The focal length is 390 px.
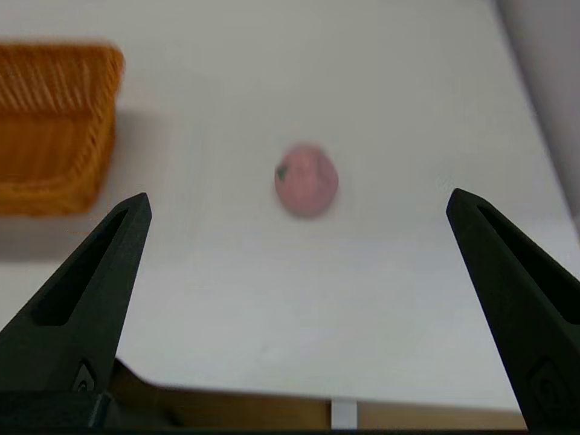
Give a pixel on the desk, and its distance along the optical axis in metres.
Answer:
(249, 289), 0.457 metres

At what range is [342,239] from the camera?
50.6 centimetres

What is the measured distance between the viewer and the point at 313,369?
0.416m

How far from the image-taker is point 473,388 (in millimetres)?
427

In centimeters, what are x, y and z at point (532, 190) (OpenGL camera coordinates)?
(33.2, 3.8, -57.3)

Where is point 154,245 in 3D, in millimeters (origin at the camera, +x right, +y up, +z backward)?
(-167, -34, -462)

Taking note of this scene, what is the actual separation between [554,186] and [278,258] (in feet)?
1.329

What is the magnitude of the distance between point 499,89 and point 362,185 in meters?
0.310

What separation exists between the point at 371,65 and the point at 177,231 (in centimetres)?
40.1

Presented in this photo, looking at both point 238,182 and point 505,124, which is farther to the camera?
point 505,124

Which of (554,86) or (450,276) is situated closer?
(450,276)

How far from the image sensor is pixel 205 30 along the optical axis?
62.2cm

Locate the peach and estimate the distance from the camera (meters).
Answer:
(305, 179), 0.521 meters

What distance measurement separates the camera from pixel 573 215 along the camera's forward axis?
0.569 metres

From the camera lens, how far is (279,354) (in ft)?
1.376

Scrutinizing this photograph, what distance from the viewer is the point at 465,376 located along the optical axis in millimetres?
435

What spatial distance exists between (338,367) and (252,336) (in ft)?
0.323

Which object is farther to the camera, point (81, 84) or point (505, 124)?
point (505, 124)

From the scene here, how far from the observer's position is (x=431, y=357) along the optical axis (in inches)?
17.54
